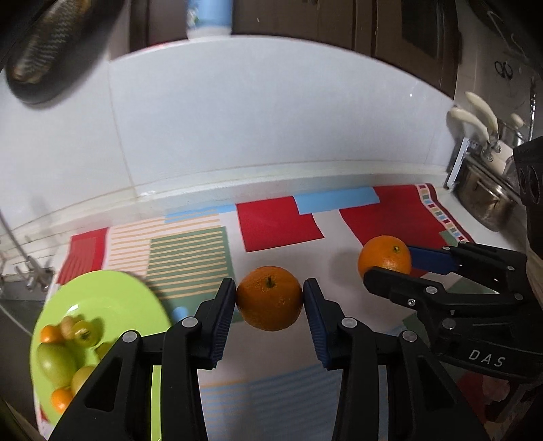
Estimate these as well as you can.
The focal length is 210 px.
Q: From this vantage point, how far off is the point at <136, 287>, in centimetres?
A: about 18.1 centimetres
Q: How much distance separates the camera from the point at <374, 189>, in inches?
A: about 13.4 inches
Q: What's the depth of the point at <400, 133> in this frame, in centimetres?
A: about 30.9 centimetres
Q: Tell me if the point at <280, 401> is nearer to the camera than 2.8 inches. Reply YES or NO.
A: NO
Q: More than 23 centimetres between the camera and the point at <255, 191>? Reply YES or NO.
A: YES
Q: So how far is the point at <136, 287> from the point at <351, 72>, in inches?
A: about 15.3 inches
